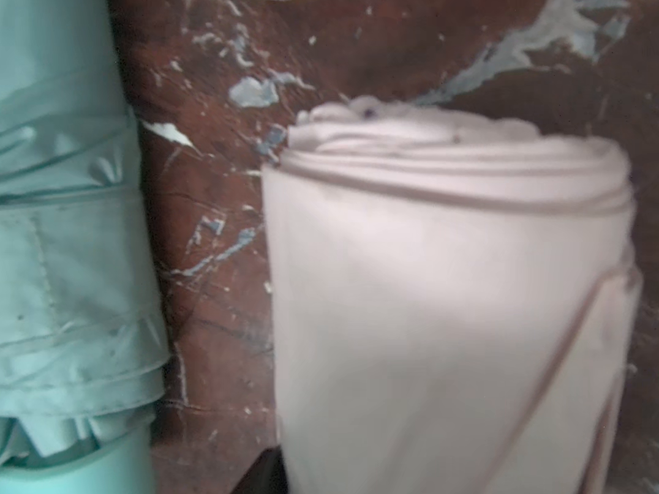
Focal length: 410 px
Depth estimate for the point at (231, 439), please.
It's about 136 millimeters away.

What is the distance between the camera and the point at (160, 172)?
I'd estimate 124 millimeters.

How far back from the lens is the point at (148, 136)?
Close to 123 millimeters.

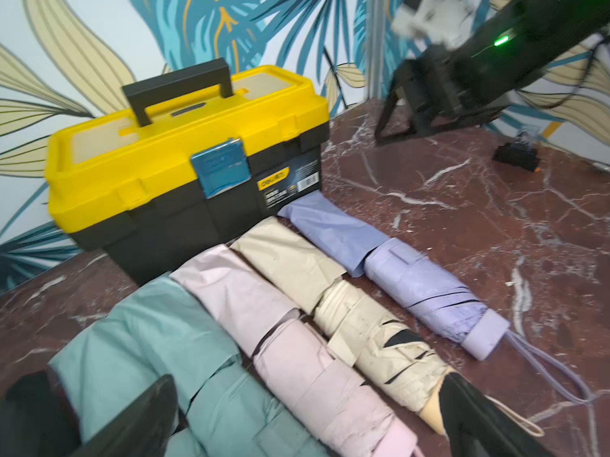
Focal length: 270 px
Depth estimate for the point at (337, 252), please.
It's about 375 millimeters away.

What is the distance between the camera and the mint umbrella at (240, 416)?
I'd estimate 234 millimeters.

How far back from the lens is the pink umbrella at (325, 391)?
Close to 243 millimeters.

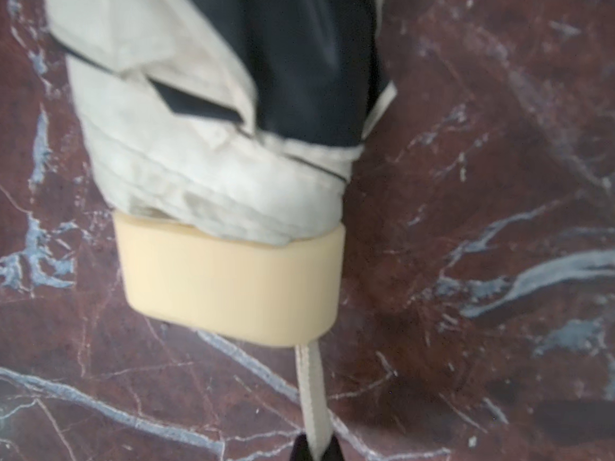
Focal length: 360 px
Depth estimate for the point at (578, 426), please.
It's about 96 millimeters away.

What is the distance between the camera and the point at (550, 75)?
I'd estimate 79 millimeters.

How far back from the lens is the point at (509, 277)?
Close to 91 millimeters.

